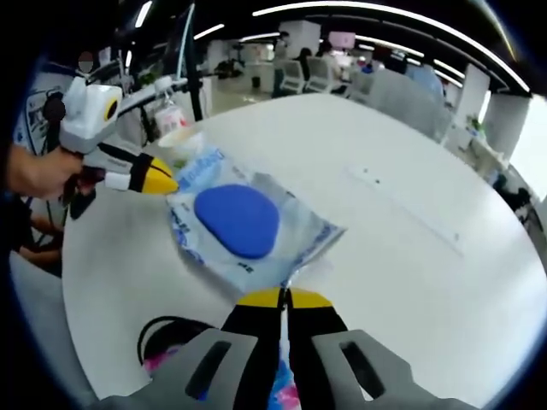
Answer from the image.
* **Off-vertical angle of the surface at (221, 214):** 88°
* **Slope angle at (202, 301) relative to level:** 0°
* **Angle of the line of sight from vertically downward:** 43°
